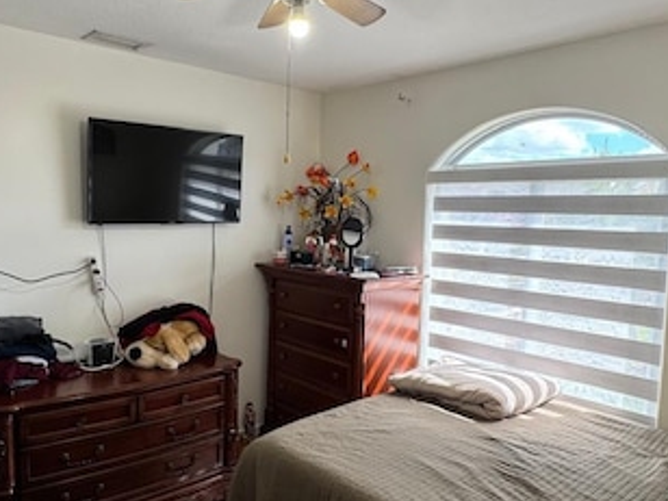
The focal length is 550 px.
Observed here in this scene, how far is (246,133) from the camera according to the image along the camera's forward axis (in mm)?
3644

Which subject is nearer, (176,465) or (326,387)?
(176,465)

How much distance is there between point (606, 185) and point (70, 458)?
9.17ft

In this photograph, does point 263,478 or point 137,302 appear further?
point 137,302

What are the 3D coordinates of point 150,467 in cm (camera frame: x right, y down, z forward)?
(-92, 109, 271)

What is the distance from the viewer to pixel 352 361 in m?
3.13

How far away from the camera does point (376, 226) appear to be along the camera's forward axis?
3749mm

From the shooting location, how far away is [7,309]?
2.78 m

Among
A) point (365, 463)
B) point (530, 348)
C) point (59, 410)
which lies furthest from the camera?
point (530, 348)

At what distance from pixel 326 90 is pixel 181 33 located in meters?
1.45

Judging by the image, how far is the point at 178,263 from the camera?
3.39 meters

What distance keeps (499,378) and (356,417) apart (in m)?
0.78

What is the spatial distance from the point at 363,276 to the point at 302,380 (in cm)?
84

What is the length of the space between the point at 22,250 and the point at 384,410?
200 cm

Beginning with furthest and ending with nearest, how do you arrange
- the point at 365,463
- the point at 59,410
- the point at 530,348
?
the point at 530,348
the point at 59,410
the point at 365,463

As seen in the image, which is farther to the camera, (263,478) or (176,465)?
(176,465)

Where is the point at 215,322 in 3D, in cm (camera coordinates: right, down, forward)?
(-78, 47, 358)

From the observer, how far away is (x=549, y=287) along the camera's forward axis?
9.46ft

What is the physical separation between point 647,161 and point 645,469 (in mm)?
1325

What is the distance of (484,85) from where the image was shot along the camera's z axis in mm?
3145

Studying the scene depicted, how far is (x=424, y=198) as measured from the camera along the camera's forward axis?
11.3 ft

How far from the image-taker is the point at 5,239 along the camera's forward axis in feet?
9.02

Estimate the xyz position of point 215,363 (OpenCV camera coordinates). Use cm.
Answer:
(-66, 63, 303)
